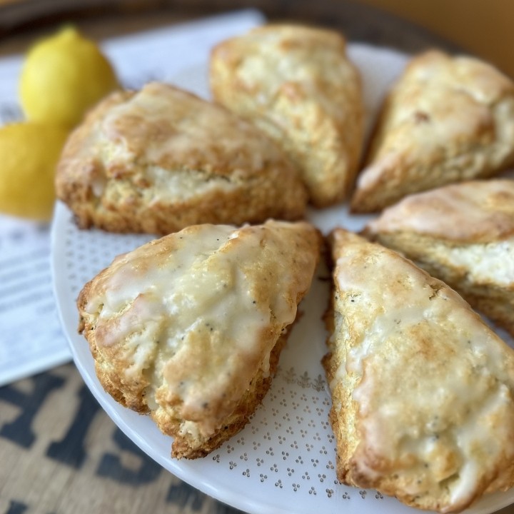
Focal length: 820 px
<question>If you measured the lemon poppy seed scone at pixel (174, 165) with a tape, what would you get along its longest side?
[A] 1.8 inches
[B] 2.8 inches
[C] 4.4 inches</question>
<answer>[C] 4.4 inches</answer>
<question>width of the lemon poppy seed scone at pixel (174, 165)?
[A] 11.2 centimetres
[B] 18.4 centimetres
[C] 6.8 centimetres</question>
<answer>[C] 6.8 centimetres</answer>
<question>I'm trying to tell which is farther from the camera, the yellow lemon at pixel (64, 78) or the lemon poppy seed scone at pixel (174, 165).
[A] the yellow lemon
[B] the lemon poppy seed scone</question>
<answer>[A] the yellow lemon</answer>
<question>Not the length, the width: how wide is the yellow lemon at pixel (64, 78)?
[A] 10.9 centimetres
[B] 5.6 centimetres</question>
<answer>[B] 5.6 centimetres</answer>
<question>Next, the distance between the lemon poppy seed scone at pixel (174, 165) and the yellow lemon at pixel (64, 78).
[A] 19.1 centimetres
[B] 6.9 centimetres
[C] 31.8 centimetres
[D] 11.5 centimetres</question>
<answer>[D] 11.5 centimetres</answer>
